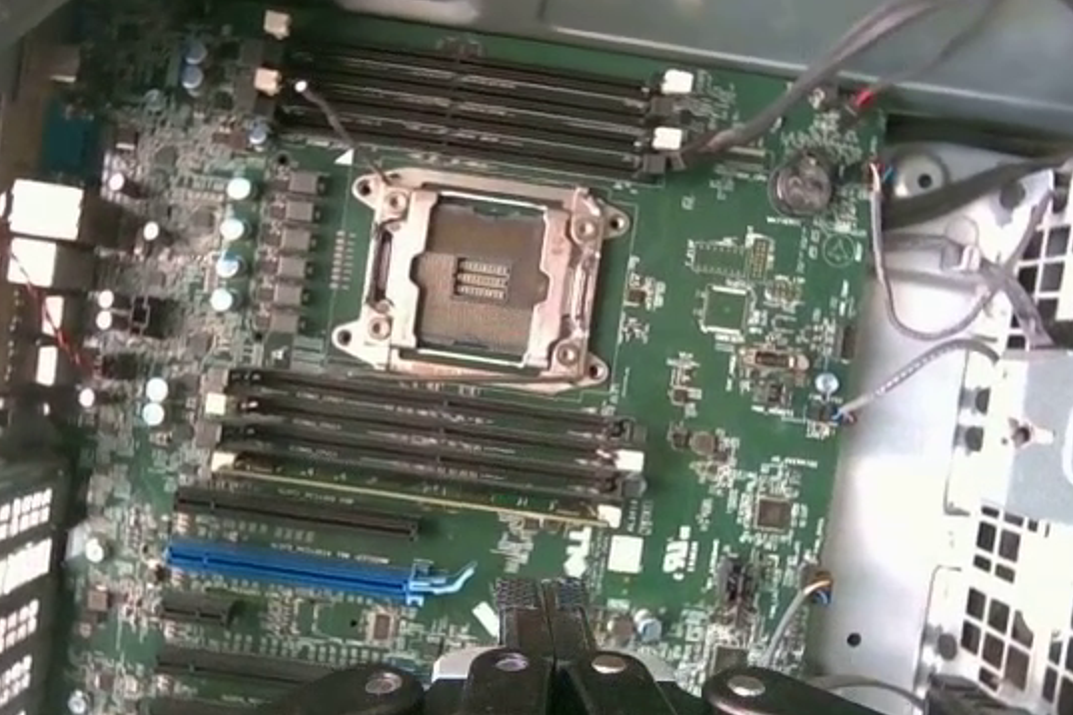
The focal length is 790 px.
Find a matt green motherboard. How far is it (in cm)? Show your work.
Pixel: (434, 332)
Endpoints: (81, 382), (836, 456)
Apparent span = √((836 − 81)² + (456 − 382)²) = 759 px
Real span ≈ 28.8 cm
Depth = focal length × real span / apparent span = 790 × 28.8 / 759 = 30.0 cm
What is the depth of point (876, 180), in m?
0.28
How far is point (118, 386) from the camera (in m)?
0.29
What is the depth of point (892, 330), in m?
0.31
